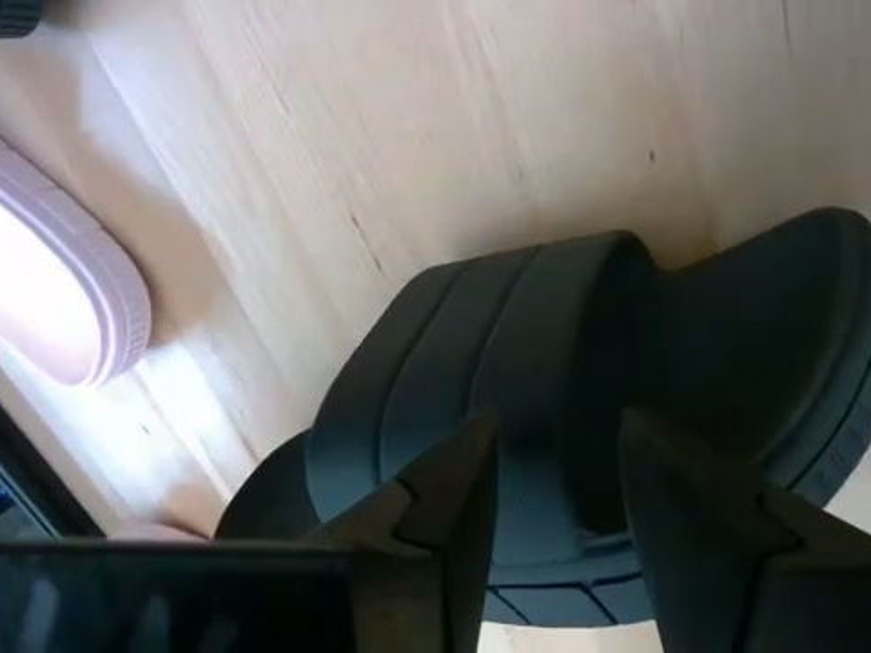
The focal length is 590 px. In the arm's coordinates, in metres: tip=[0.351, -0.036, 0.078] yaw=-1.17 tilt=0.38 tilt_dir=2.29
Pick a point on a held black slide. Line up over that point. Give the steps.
Held black slide: at (699, 365)
Going straight down, the gripper lands at: (559, 435)
Gap right in the image ≈ 0.023 m
Gap up in the image ≈ 0.008 m
Image right, in the arm's axes = (cos(yaw), sin(yaw)) = (cos(-1.17), sin(-1.17)) = (0.390, -0.921)
Image up, in the arm's axes = (-sin(yaw), cos(yaw)) = (0.921, 0.390)
Move = gap right × image right + gap up × image up = 0.023 × (0.390, -0.921) + 0.008 × (0.921, 0.390) = (0.016, -0.018) m
Target = tip + move = (0.351, -0.036) + (0.016, -0.018) = (0.367, -0.054) m
Length of the move = √(0.016² + (-0.018)²) = 0.024 m
Lined up before moving (within 0.02 m)? 0.024 ≥ 0.02, so no
